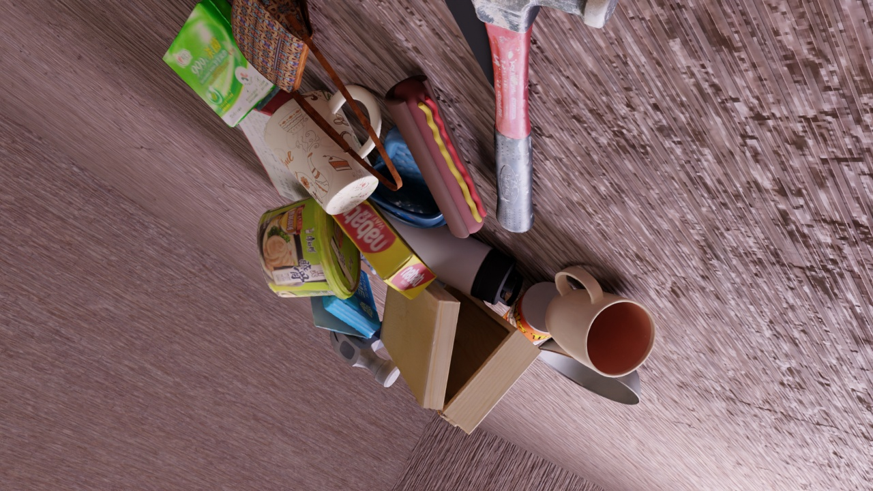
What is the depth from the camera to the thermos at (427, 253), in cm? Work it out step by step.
Edge pixels: (334, 219), (522, 284)
Actual size across the view ≈ 24.8 cm
Size in pixels = √((522 − 334)² + (284 − 219)²) = 199 px
Focal length ≈ 630 px
Distance = focal length × actual size / size in pixels = 630 × 24.8 / 199 = 78.5 cm
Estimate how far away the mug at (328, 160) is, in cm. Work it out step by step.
Edge pixels: (327, 92), (328, 213)
Actual size across the view ≈ 11.5 cm
Size in pixels = √((328 − 327)² + (213 − 92)²) = 121 px
Distance = focal length × actual size / size in pixels = 630 × 11.5 / 121 = 59.9 cm
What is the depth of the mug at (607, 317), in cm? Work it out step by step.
Edge pixels: (554, 281), (653, 344)
Actual size across the view ≈ 12.6 cm
Size in pixels = √((653 − 554)² + (344 − 281)²) = 117 px
Distance = focal length × actual size / size in pixels = 630 × 12.6 / 117 = 67.8 cm
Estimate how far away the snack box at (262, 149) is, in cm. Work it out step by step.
Edge pixels: (277, 92), (298, 201)
Actual size across the view ≈ 13.8 cm
Size in pixels = √((298 − 277)² + (201 − 92)²) = 111 px
Distance = focal length × actual size / size in pixels = 630 × 13.8 / 111 = 78.3 cm
